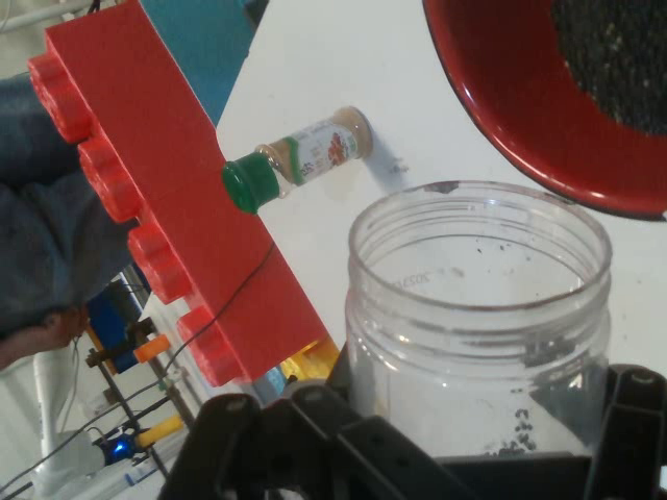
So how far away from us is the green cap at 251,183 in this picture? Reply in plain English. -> The depth is 39.0 centimetres.
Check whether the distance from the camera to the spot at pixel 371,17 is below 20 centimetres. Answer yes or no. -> no
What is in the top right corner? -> A red bowl with dark contents
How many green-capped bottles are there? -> There is one green-capped bottle.
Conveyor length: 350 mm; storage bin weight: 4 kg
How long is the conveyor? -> The conveyor is 350 mm long.
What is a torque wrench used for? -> It tightens bolts or nuts to a set torque.
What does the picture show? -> A gripper is at an open clear plastic jar near a white table with a green-capped spice bottle, a red bowl of dark contents and a big red toy-style brick.
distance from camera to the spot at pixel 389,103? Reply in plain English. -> Around 39.6 centimetres.
